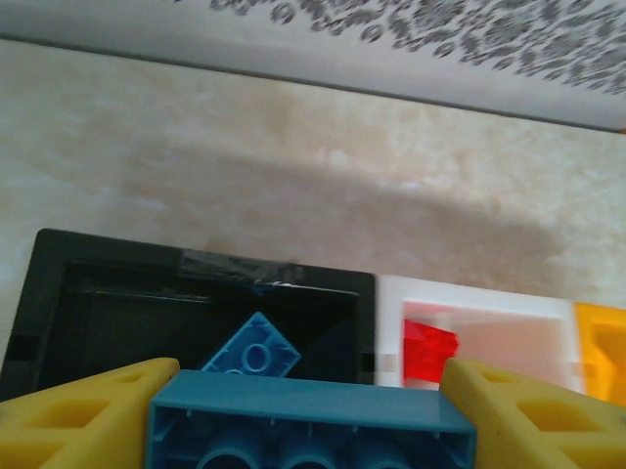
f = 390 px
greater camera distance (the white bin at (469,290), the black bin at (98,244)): the white bin
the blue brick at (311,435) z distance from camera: 74 mm
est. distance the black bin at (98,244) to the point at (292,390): 80 mm
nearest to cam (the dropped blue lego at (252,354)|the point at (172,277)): the point at (172,277)
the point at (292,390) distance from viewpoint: 80 mm
